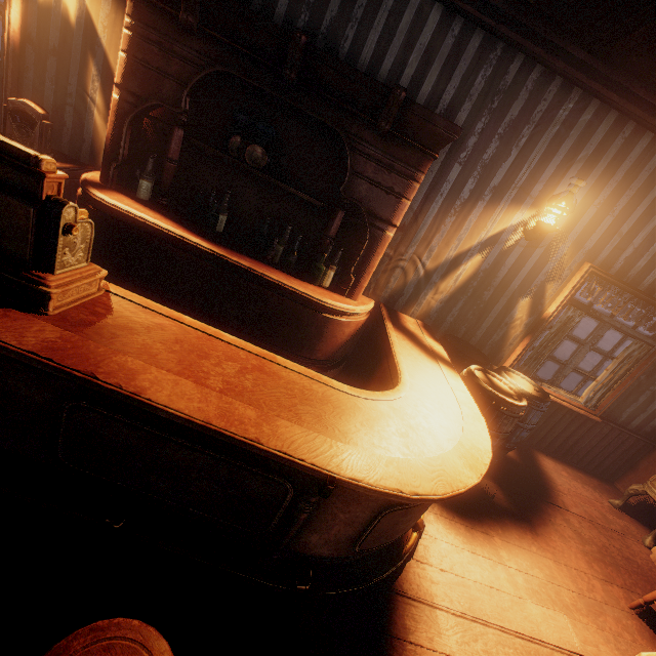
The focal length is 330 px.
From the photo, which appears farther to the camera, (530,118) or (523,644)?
(530,118)

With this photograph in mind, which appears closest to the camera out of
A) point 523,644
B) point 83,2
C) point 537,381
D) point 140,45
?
point 523,644

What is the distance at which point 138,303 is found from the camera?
1821 millimetres

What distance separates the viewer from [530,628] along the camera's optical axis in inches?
89.7

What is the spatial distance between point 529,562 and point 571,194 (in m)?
3.65

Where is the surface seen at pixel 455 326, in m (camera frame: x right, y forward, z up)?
(1.64, 4.21, 0.02)

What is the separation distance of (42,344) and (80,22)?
383cm

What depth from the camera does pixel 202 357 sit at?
1680mm

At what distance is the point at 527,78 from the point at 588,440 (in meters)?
4.70

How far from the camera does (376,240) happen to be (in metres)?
3.46

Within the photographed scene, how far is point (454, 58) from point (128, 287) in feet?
12.9

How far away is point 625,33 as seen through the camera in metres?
2.61

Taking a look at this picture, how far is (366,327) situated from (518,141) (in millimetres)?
2561

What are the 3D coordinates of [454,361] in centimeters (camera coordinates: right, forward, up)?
(142, 368, -37)

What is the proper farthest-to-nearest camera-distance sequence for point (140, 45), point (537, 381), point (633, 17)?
point (537, 381), point (140, 45), point (633, 17)

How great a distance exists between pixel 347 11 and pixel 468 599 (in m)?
4.96

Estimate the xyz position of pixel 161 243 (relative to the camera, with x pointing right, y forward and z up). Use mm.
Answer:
(-1608, 3166, 816)

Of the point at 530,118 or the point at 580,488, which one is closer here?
the point at 530,118

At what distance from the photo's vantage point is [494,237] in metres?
3.77

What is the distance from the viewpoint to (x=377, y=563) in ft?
6.75

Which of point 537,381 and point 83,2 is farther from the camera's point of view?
point 537,381

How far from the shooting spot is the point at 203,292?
334 cm

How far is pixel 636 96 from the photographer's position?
3.13 m
